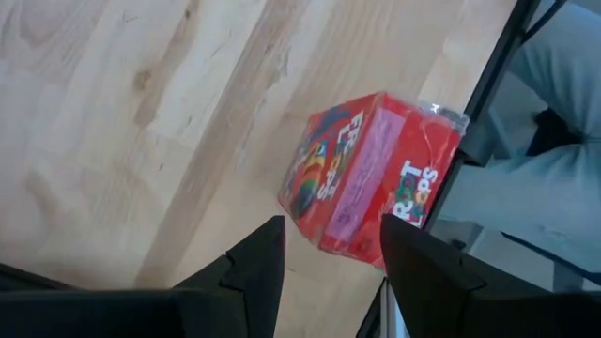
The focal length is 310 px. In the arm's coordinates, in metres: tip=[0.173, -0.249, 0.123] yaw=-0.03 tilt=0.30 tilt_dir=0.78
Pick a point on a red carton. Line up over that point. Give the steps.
Red carton: at (370, 174)
Spot straight below the gripper: (319, 214)
Offset right in the picture ≈ 0.021 m
Offset up in the picture ≈ 0.017 m
Picture right, in the arm's axes = (cos(yaw), sin(yaw)) = (cos(-0.03), sin(-0.03)) = (1.000, -0.030)
Picture up, in the arm's axes = (-sin(yaw), cos(yaw)) = (0.030, 1.000)
Move = offset right · picture right + offset up · picture up = 0.021 · (1.000, -0.030) + 0.017 · (0.030, 1.000) = (0.022, 0.016) m
Target = tip + move = (0.173, -0.249) + (0.022, 0.016) = (0.195, -0.233) m
Length of the move = √(0.022² + 0.016²) = 0.027 m
Lined up already (within 0.02 m)? 0.027 ≥ 0.02, so no
